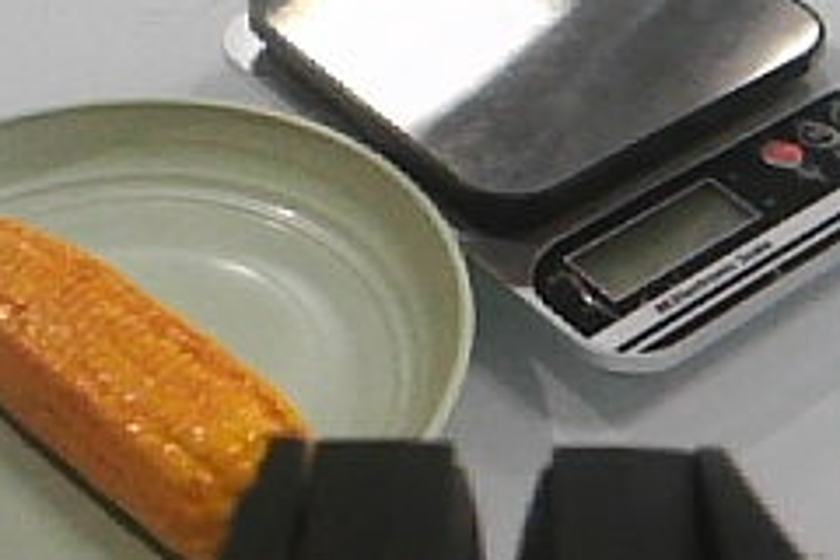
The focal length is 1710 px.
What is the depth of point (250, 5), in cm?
53.6
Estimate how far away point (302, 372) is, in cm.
45.2
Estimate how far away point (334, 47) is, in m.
0.516
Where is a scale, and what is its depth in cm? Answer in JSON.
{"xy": [642, 138], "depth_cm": 47.8}
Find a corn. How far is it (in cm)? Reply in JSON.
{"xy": [134, 400], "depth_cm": 39.1}
